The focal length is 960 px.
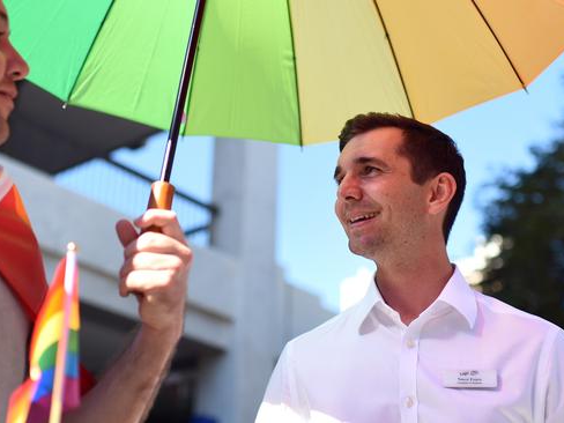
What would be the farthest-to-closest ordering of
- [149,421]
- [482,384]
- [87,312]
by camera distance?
[149,421]
[87,312]
[482,384]

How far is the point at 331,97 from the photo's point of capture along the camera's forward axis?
350 centimetres

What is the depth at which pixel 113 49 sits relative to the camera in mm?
3154

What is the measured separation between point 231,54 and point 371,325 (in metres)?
1.01

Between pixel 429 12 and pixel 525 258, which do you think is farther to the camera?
pixel 525 258

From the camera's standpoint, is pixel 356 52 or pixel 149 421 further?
pixel 149 421

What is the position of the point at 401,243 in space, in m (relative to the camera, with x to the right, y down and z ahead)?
(0.40, 0.11, 3.23)

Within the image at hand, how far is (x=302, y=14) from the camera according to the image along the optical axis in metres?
3.24

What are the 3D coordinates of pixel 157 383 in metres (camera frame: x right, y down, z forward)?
(-0.26, 0.35, 1.97)

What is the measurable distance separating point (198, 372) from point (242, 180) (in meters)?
2.72

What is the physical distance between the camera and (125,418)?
1897 millimetres

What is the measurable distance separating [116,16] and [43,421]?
66.2 inches

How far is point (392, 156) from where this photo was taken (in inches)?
133

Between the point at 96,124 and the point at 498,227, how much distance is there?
23.3ft

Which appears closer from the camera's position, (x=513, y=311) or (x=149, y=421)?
(x=513, y=311)

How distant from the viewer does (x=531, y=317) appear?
3.02 m

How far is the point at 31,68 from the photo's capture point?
316 centimetres

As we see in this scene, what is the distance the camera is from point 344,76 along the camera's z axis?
345cm

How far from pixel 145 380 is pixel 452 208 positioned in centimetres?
184

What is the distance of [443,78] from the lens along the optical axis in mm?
3421

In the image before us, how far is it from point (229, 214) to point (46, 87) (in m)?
10.3

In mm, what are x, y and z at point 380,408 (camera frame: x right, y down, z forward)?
(293, 585, 2852)

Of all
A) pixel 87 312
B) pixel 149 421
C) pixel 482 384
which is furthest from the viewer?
pixel 149 421
